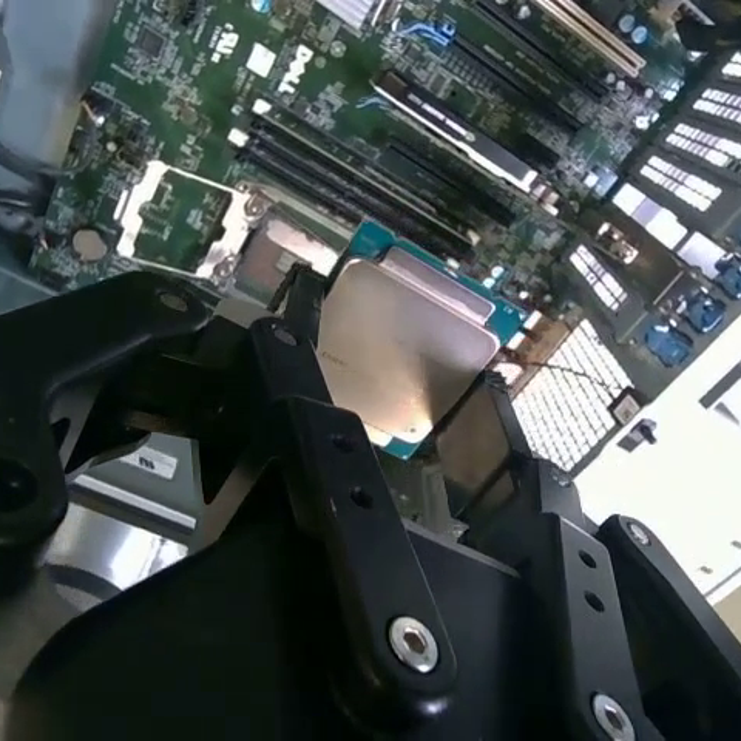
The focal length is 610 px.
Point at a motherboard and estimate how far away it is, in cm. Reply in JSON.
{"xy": [460, 124], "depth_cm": 28.1}
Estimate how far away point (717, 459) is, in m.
0.511
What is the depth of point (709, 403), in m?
0.427
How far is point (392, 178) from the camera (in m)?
0.360
